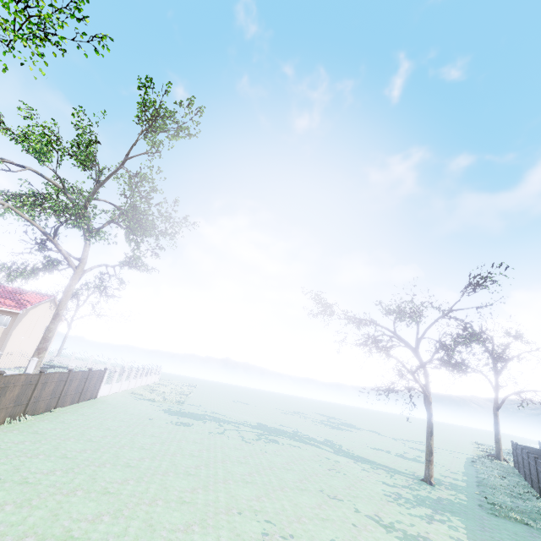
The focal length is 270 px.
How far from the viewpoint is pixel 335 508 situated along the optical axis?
36.2 feet

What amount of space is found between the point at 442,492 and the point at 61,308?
123 ft

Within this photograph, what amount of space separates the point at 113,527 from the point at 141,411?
1707cm

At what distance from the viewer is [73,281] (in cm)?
3117

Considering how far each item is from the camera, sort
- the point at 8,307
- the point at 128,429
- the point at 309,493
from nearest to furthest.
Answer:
the point at 309,493 → the point at 128,429 → the point at 8,307

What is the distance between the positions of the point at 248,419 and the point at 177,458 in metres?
15.9

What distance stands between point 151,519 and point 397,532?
28.7 feet

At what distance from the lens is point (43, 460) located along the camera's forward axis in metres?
10.5

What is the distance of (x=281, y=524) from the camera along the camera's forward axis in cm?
906

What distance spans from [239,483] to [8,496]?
7.84 metres

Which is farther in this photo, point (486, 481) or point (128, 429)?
point (486, 481)

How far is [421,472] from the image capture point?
2014 centimetres

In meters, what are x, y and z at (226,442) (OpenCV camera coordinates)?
(-2.84, 11.24, 17.67)

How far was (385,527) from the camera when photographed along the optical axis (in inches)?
400

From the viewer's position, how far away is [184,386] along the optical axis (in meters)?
50.8

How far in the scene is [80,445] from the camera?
41.5ft

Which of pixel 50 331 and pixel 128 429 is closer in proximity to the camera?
pixel 128 429

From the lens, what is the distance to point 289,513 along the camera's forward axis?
991 cm

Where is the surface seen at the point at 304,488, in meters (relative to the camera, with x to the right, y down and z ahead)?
(1.58, 10.08, 12.52)

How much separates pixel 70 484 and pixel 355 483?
43.4 feet

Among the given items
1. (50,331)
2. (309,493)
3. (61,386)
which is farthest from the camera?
(50,331)

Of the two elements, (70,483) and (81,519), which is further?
(70,483)

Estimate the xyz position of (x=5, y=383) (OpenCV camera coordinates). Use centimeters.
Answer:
(-1267, 540, 1294)
